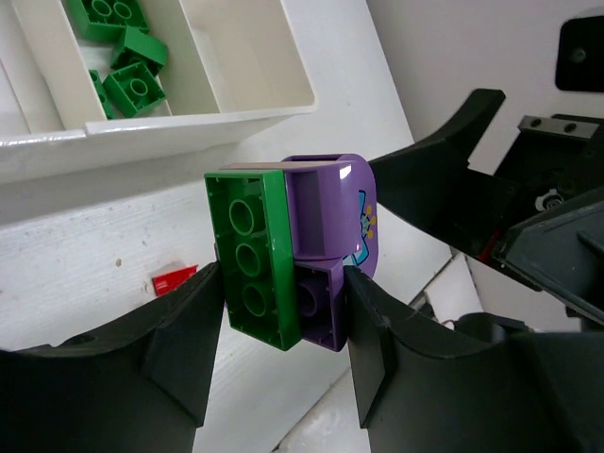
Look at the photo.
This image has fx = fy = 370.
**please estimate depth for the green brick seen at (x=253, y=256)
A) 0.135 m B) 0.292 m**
A

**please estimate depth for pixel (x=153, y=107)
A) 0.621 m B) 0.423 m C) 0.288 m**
C

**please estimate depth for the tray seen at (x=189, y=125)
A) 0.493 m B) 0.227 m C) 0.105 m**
B

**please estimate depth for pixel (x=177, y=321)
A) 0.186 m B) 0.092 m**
B

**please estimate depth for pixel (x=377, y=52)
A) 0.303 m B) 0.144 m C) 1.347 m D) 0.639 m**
D

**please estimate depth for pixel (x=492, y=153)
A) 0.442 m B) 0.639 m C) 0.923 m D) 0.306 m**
B

